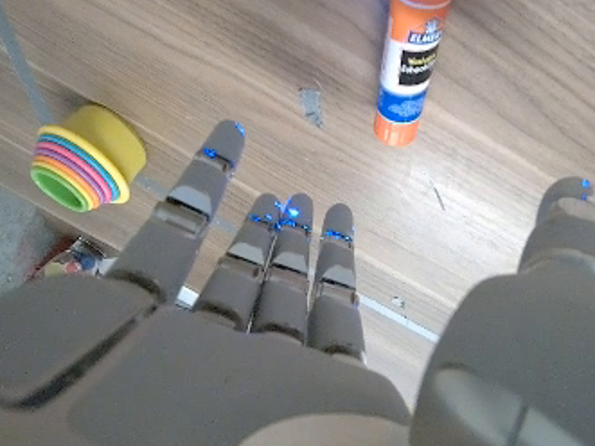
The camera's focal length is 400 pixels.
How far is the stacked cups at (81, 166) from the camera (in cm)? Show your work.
True size ≈ 9.2 cm
Opposite edges: (63, 204), (110, 109)
Apparent size = √((110 − 63)² + (204 − 109)²) = 106 px
Distance = focal length × true size / apparent size = 400 × 9.2 / 106 = 34.7 cm
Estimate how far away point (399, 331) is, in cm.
48.1
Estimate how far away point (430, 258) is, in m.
0.348
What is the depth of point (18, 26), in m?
0.323
